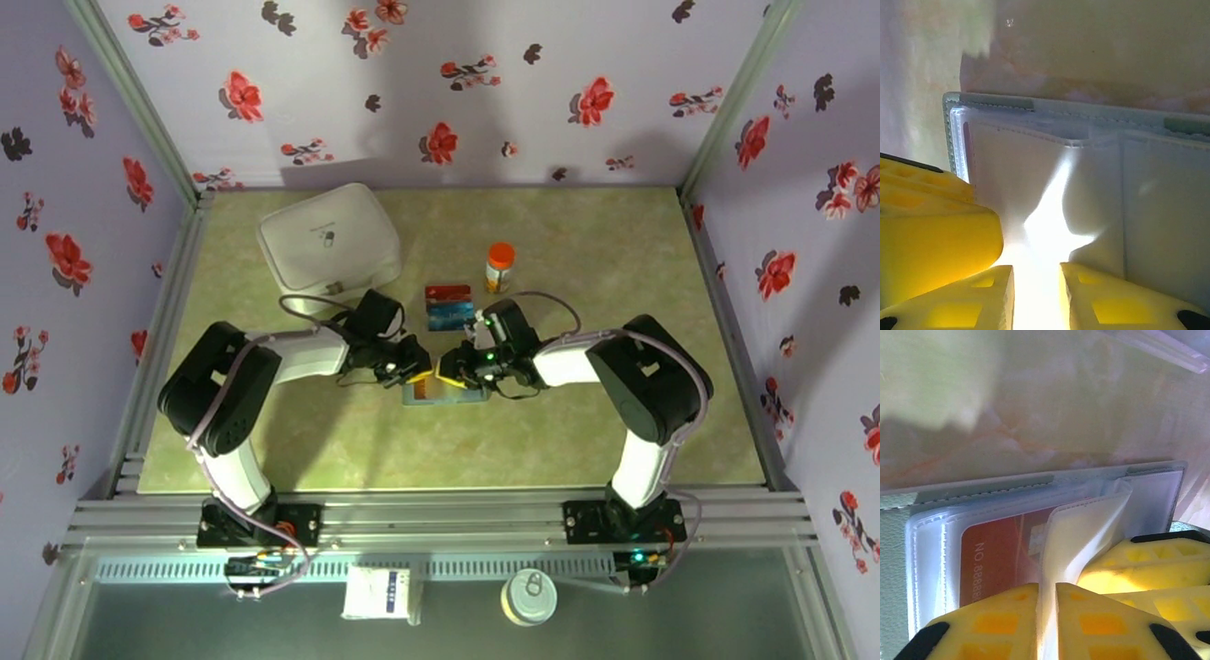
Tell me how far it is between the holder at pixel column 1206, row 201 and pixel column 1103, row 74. 3.6 cm
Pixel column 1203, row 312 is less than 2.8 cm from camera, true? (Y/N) N
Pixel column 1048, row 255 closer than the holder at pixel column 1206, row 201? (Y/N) N
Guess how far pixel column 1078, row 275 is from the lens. 8.3 cm
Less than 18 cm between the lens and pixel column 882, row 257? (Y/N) Y
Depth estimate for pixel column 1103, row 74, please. 7.8 cm
